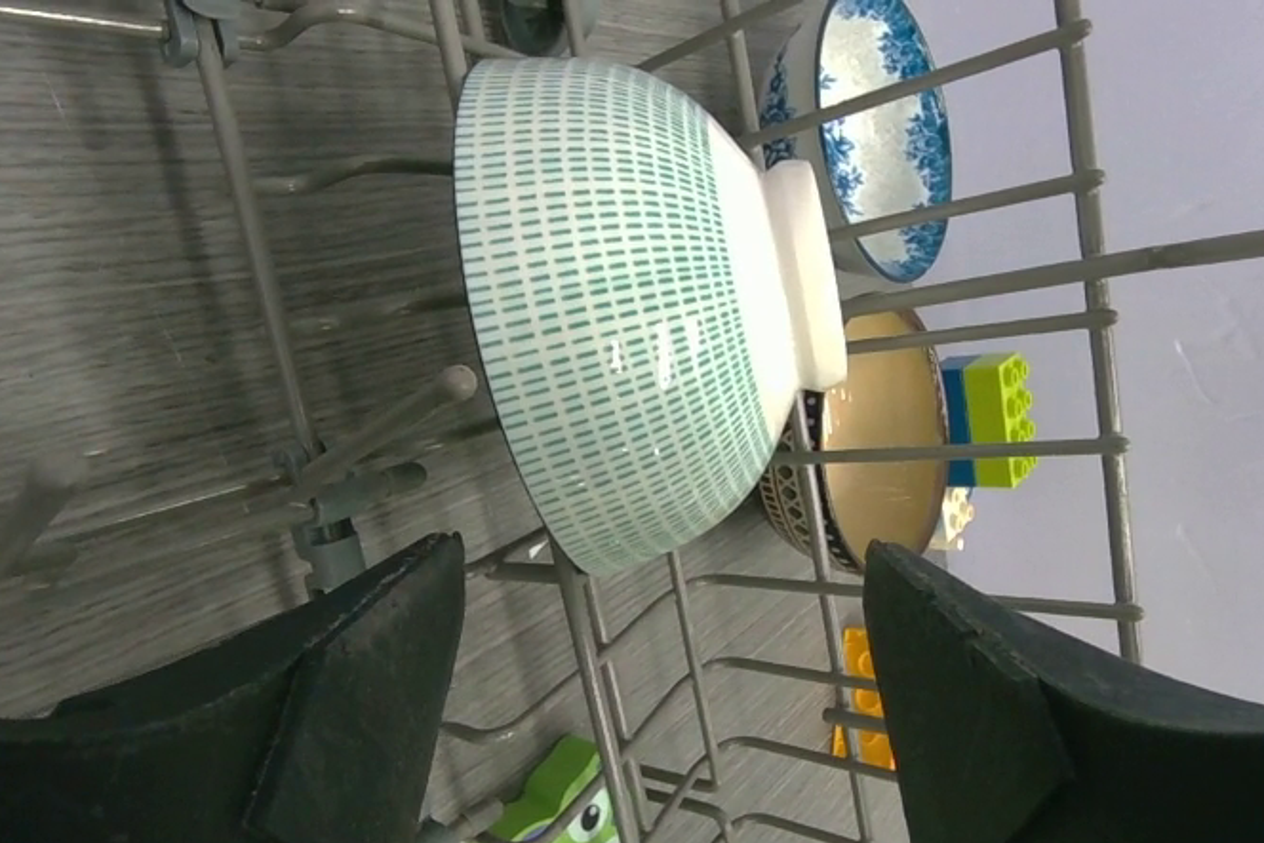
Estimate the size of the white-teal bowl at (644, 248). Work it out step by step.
Real size ≈ 9.0 cm
Opposite edges: (606, 63), (700, 533)
Size in the image = √((700 - 606)² + (533 - 63)²) = 479 px
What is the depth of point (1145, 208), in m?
0.428
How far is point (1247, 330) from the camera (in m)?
0.420
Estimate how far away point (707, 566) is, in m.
0.330
